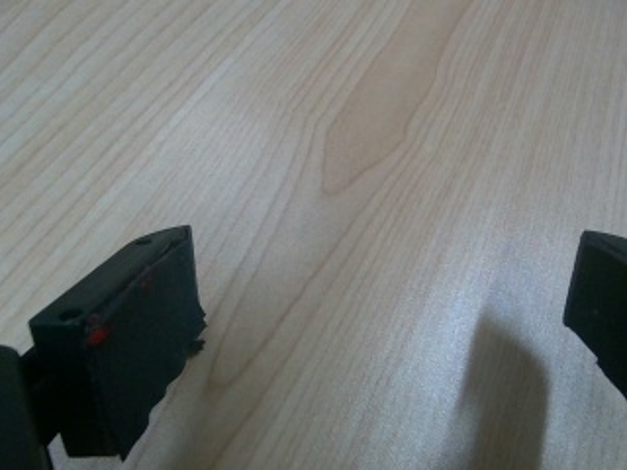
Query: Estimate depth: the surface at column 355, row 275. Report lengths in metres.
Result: 0.111m.
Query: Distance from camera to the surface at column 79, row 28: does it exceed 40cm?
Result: No.
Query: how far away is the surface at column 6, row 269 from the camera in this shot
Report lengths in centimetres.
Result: 10.9cm.
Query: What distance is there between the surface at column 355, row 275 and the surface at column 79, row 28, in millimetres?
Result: 131mm.
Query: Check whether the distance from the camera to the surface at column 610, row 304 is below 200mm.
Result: Yes.
